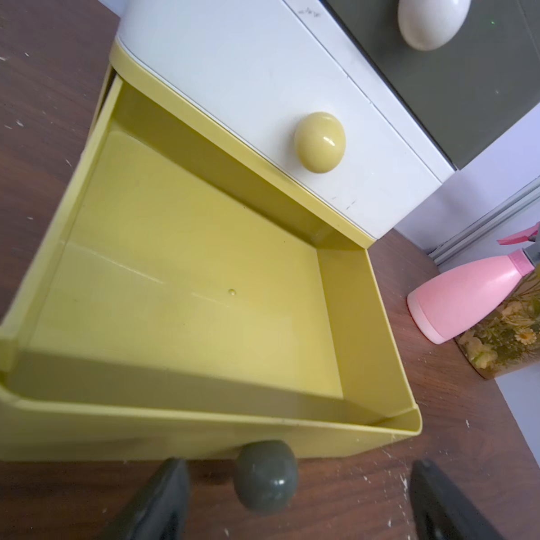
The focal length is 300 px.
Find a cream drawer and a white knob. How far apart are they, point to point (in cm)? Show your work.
Cream drawer: pixel (239, 55), depth ≈ 14.5 cm
White knob: pixel (430, 19), depth ≈ 12.7 cm
Difference in the image plane ≈ 8.4 cm
Depth difference = 14.5 - 12.7 = 1.8 cm
Total distance = sqrt(difference in the image plane^2 + depth difference^2) = sqrt(8.4^2 + 1.8^2) = 8.6 cm
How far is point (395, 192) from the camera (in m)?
0.217
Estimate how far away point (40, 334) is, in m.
0.125
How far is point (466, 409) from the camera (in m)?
0.411
